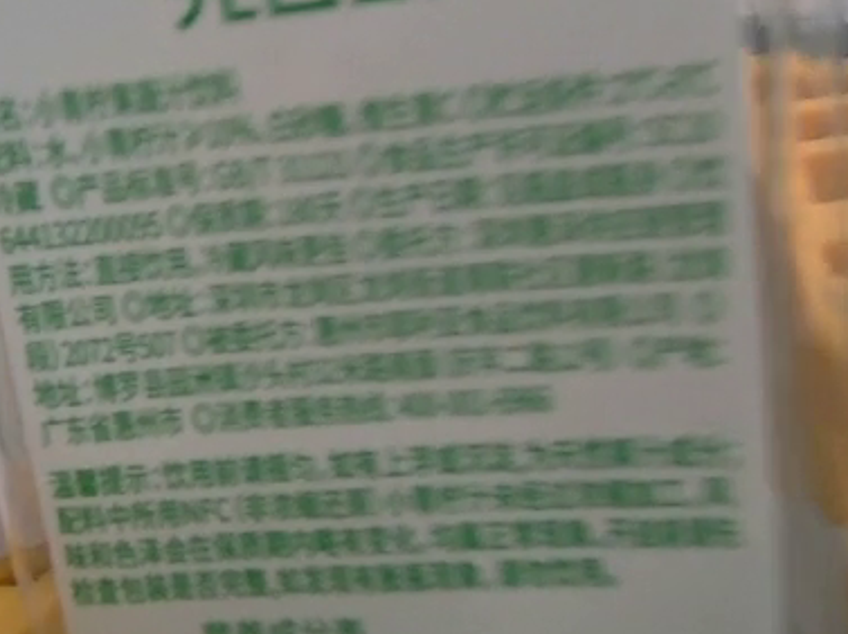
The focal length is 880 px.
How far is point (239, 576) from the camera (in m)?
0.06
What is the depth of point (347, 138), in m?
0.05
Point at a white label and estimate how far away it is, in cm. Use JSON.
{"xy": [345, 138], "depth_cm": 5.1}
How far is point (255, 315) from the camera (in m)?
0.06
